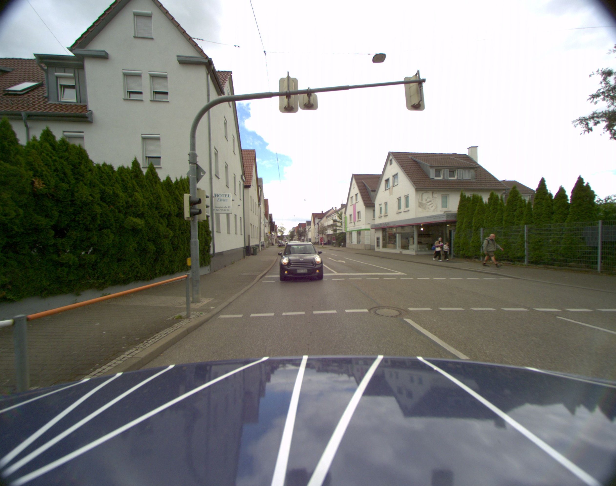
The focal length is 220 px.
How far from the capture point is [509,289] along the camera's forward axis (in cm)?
781

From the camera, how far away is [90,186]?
507cm

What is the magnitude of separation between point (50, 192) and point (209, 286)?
4.93 metres

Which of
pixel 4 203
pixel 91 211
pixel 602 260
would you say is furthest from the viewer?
pixel 602 260

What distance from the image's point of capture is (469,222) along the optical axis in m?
15.1

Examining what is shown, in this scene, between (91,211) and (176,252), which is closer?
(91,211)

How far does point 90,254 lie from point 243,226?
46.9 ft

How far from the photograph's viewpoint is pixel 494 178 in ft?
74.9

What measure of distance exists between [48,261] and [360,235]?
117 feet

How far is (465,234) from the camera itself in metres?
15.4

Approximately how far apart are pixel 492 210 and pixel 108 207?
18.0m

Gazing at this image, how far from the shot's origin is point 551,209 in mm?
10828

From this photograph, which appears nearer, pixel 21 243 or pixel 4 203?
pixel 4 203

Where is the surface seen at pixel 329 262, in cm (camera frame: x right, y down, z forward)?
(169, 152, 1716)

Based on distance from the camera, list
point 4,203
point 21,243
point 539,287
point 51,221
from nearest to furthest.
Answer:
point 4,203
point 21,243
point 51,221
point 539,287

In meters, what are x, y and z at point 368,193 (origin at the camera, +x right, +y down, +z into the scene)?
(9.41, -7.74, 34.89)

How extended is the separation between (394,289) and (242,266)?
10.1 metres

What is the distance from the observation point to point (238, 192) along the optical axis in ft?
57.8

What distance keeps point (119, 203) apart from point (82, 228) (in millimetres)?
1083

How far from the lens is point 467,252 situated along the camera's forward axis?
15.1m

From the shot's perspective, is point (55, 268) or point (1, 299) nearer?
point (1, 299)

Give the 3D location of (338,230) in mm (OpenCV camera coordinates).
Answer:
(8157, -3292, 60577)

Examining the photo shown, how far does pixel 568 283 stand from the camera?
844 cm
